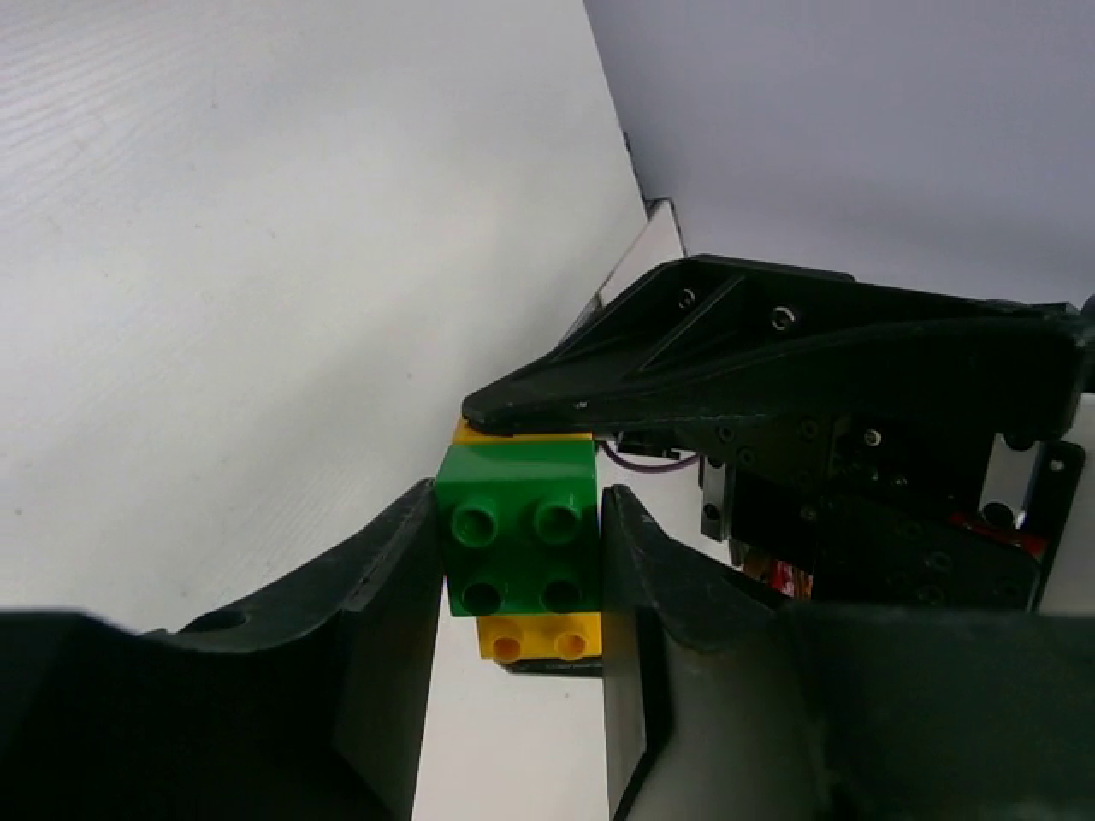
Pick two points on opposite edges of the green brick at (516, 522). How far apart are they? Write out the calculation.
Real size ≈ 3.5 cm
Edge pixels: (514, 444), (520, 613)
Size in pixels = √((520 − 514)² + (613 − 444)²) = 169 px
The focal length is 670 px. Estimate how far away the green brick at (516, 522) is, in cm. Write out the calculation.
Depth = focal length × real size ÷ size in pixels = 670 × 3.5 ÷ 169 = 13.9 cm
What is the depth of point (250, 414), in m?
0.366
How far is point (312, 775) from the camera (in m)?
0.069
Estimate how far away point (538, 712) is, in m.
0.620
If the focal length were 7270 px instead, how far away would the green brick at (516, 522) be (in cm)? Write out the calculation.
Depth = focal length × real size ÷ size in pixels = 7270 × 3.5 ÷ 169 = 150.6 cm
